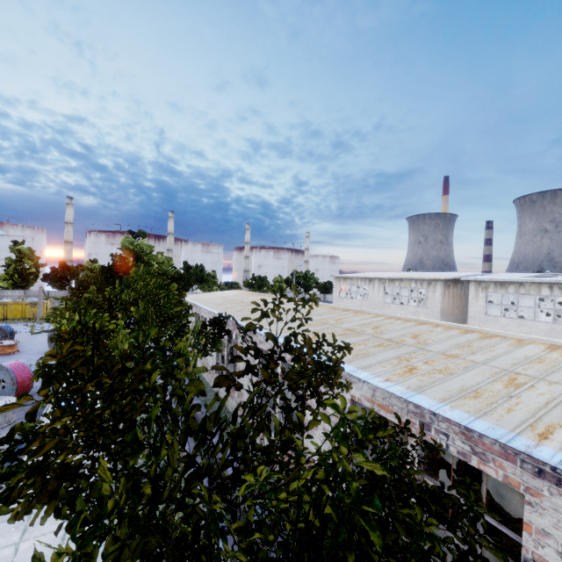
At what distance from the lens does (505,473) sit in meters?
4.44

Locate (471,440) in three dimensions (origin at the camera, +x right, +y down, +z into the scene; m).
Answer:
(3.30, 2.77, 4.88)

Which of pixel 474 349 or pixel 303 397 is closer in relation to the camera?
pixel 303 397

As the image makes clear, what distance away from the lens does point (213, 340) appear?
41.8ft

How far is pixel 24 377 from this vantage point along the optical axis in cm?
1524

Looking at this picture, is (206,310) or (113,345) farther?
(206,310)

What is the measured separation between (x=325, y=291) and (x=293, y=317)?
70540mm

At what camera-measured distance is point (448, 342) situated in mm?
9164

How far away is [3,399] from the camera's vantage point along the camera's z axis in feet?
44.6

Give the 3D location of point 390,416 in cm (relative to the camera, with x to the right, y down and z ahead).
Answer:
(247, 306, 634)

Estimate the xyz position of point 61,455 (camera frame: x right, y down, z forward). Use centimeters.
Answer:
(-172, 136, 220)

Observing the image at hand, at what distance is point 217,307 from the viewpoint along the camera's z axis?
1958 centimetres

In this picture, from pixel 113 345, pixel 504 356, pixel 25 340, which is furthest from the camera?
pixel 25 340

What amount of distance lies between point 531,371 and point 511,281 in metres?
20.9

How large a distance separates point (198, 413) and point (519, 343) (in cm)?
1222

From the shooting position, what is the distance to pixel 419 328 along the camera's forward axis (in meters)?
11.0

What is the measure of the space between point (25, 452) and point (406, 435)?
10.8 metres

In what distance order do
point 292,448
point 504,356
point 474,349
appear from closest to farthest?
point 292,448
point 504,356
point 474,349

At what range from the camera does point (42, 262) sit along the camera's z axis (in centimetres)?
7156

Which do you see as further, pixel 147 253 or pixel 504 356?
pixel 147 253

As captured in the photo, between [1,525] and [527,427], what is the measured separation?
1324 centimetres

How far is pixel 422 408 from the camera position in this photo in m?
5.67

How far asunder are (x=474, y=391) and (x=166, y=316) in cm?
933
